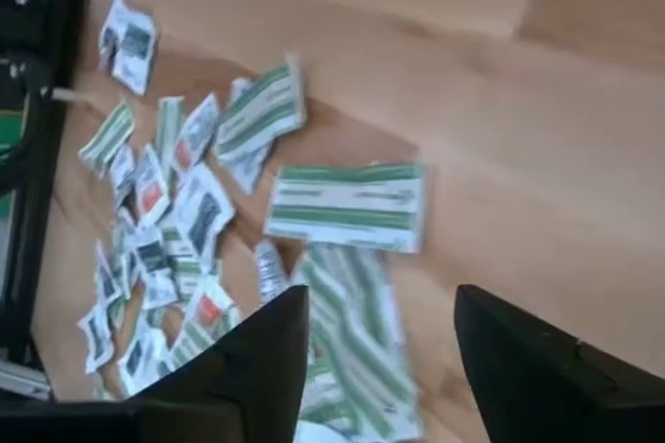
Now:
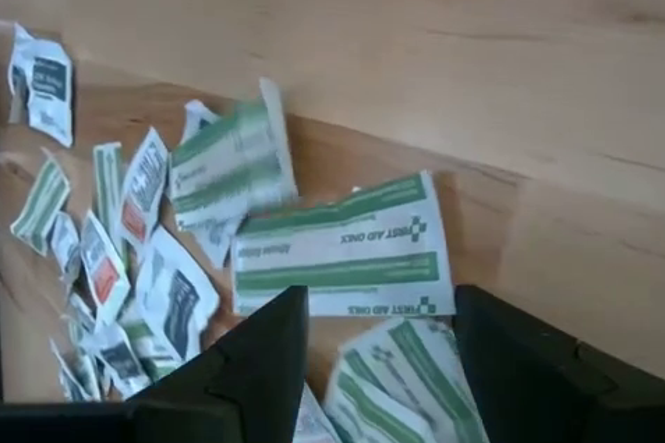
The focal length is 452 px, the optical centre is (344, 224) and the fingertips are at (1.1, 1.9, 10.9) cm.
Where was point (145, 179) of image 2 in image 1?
[198, 127]
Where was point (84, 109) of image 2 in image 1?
[159, 69]
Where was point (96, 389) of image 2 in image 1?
[126, 281]
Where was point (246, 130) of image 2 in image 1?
[273, 88]
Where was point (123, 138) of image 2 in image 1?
[186, 96]
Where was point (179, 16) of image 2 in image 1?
[244, 16]
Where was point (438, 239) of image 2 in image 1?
[420, 205]
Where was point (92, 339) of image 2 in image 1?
[133, 237]
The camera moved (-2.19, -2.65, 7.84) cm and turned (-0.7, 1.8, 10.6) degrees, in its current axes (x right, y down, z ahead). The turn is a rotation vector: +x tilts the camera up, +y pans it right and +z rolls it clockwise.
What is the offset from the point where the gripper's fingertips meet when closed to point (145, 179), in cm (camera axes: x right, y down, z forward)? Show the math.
Match in image 1: (198, 127)
Lens distortion: small
Without the rotation = (198, 127) rotated by (0.7, -1.8, -10.6) degrees = (166, 150)
Parallax in y = 150 - 179 = -29 px
Pixels from centre = 150 - 224 = -74 px
Depth = (focal length · move down - pixels from centre · move ahead) / parallax = (452 · (-2.65) - (-74) · 7.84) / (-29) = (-1197.8 - (-580.16)) / (-29) = -617.64 / (-29) = 21.3 cm
Right of the camera = (x - centre x) · depth / focal length = (145 - 344) · 21.3 / 452 = -9.4 cm
Down from the camera = (y - centre y) · depth / focal length = (179 - 224) · 21.3 / 452 = -2.1 cm
From the fingertips = (right, down, depth) - fingertips = (-9.4, -2.1, 21.3) - (1.1, 1.9, 10.9) = (-10.5, -4.0, 10.4) cm
Is that point where the fingertips would close? no
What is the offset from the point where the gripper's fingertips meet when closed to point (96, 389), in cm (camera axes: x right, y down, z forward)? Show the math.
Match in image 1: (126, 281)
Lens distortion: small
Without the rotation = (126, 281) rotated by (0.7, -1.8, -10.6) degrees = (123, 317)
Parallax in y = 317 - 389 = -72 px
Pixels from centre = 317 - 224 = 93 px
Depth = (focal length · move down - pixels from centre · move ahead) / parallax = (452 · (-2.65) - 93 · 7.84) / (-72) = (-1197.8 - 729.12) / (-72) = -1926.92 / (-72) = 26.8 cm
Right of the camera ≈ -14.9 cm
Down from the camera ≈ 9.9 cm
From the fingertips = (right, down, depth) - fingertips = (-14.9, 9.9, 26.8) - (1.1, 1.9, 10.9) = (-16.0, 8.0, 15.9) cm
Is that point where the fingertips would close? no
